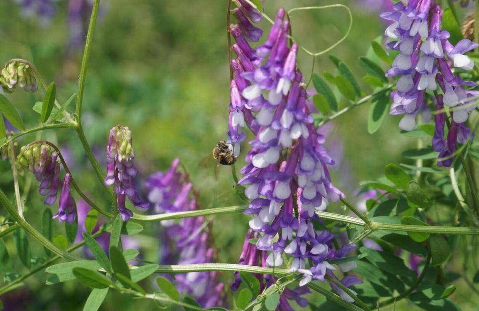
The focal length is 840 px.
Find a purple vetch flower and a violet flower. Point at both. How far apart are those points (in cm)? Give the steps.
Purple vetch flower: at (122, 170), depth ≈ 33.5 cm
Violet flower: at (282, 159), depth ≈ 31.6 cm
Gap in the image plane ≈ 6.3 cm
Depth gap = 33.5 - 31.6 = 1.9 cm
Straight-line distance = √(gap in the image plane² + depth gap²) = √(6.3² + 1.9²) = 6.6 cm
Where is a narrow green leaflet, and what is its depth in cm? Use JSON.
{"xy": [67, 271], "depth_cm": 33.1}
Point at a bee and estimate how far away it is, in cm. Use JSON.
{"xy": [219, 157], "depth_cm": 37.6}
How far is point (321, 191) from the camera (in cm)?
30.3
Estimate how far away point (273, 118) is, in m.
0.294
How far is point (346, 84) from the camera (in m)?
0.398
